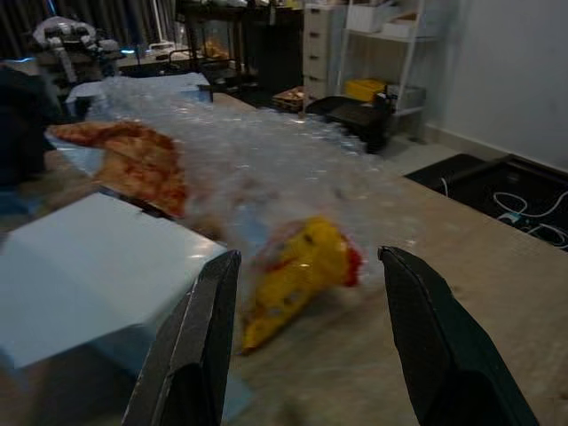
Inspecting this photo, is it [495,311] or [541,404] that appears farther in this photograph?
[495,311]

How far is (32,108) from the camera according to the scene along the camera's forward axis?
0.309m

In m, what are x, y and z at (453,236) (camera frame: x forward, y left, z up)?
(0.277, -0.130, -0.022)

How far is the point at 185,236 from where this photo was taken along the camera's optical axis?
6.34 inches

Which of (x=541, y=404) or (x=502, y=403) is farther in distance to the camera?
(x=541, y=404)

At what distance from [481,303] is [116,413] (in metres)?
0.210

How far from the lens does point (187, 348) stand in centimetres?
6.9

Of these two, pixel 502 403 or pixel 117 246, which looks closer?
pixel 502 403

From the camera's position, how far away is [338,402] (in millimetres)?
166

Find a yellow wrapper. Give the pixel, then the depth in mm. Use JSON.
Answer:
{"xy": [298, 272], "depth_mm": 186}

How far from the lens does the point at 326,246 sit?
18.7cm

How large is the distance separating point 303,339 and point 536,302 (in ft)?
0.489

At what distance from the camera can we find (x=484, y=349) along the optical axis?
70 millimetres

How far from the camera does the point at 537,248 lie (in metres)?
0.268

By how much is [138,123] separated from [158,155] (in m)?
0.038

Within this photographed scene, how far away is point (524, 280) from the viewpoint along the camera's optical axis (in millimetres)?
238

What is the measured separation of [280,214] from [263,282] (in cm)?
3.8

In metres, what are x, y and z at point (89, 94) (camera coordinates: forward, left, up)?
(0.409, 0.227, 0.132)
